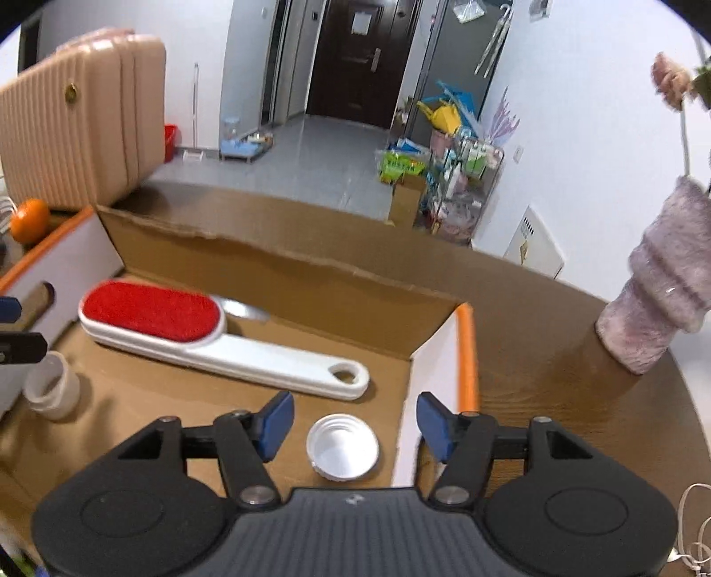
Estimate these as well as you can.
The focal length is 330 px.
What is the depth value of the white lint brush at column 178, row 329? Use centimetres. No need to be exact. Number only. 20
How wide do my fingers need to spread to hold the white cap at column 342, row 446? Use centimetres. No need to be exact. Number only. 4
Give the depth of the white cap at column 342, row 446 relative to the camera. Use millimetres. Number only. 181
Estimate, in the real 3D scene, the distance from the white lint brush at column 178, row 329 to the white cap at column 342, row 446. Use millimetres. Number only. 130
